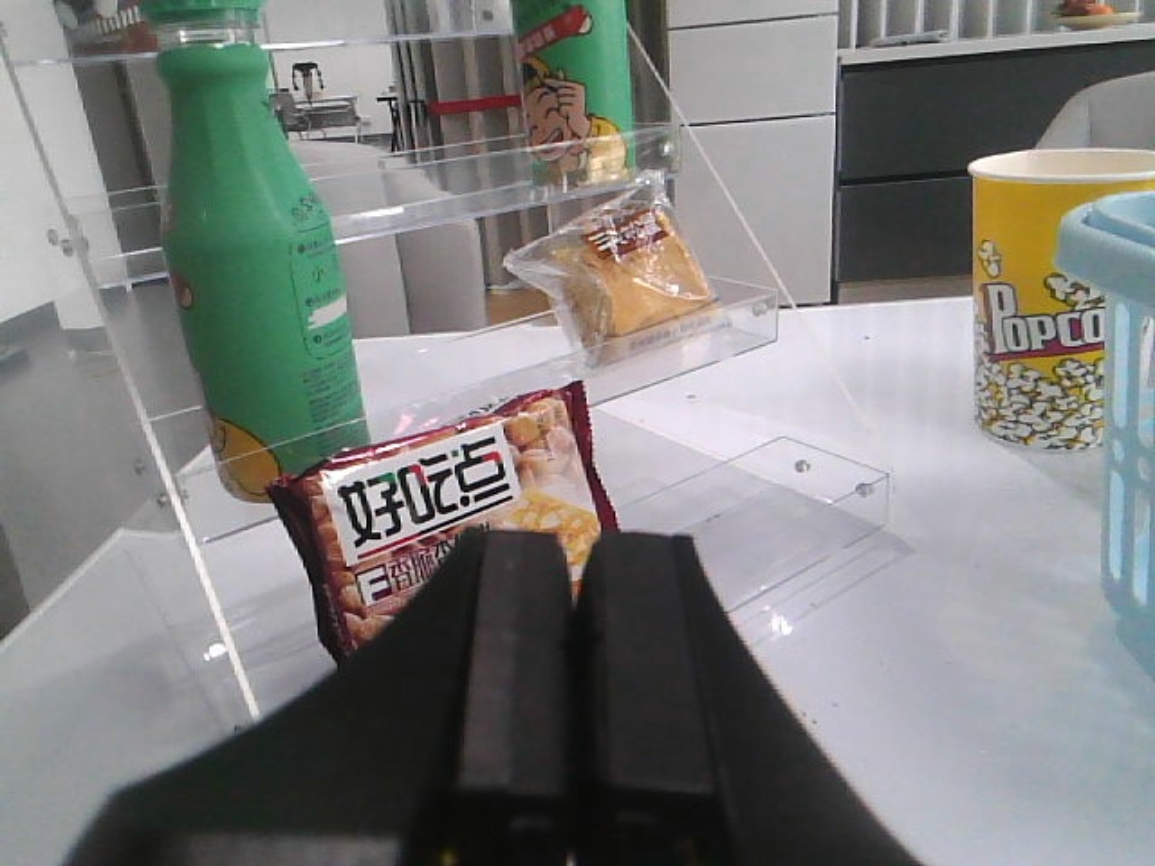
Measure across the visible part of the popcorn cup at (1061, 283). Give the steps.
Actual size: about 19.6 cm
Endpoints: (1061, 150), (1061, 450)
Apparent size = 450 - 150 = 300 px
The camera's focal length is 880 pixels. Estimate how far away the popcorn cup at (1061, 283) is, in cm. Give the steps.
Depth = focal length * actual size / apparent size = 880 * 19.6 / 300 = 57.5 cm
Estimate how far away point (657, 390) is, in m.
0.744
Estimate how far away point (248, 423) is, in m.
0.362
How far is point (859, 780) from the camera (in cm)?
34.0
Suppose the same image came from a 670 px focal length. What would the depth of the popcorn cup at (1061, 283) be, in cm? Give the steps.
Depth = focal length * actual size / apparent size = 670 * 19.6 / 300 = 43.8 cm
